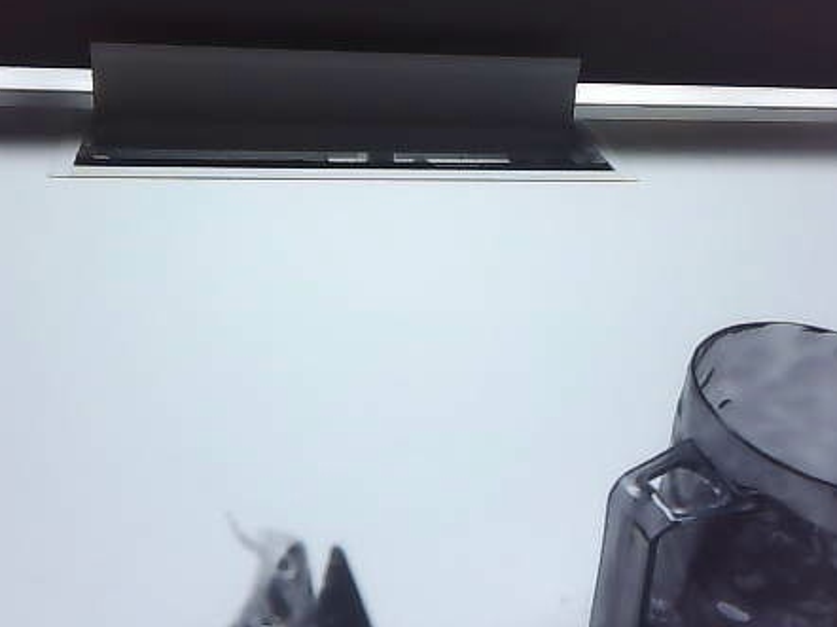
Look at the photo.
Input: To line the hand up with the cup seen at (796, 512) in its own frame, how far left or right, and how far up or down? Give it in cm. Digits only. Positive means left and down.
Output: (-10.7, 8.2)
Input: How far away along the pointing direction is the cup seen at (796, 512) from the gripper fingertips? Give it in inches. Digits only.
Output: 3.5
